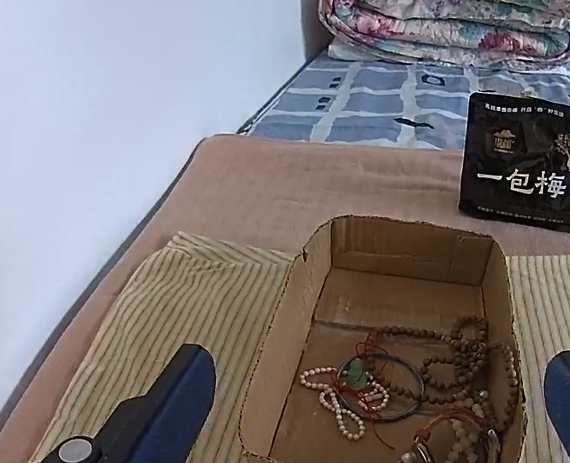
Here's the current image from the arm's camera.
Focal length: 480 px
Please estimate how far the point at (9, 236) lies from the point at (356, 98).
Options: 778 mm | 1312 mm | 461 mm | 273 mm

778 mm

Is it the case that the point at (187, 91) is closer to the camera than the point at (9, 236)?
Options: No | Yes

No

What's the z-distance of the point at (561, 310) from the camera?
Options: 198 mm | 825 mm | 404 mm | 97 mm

404 mm

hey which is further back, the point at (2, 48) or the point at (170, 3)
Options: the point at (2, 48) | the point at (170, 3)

the point at (170, 3)

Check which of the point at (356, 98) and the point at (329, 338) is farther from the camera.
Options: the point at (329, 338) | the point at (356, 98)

the point at (356, 98)

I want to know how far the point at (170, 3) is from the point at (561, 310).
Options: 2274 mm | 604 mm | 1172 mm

604 mm

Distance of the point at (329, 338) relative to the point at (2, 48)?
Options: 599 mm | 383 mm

383 mm

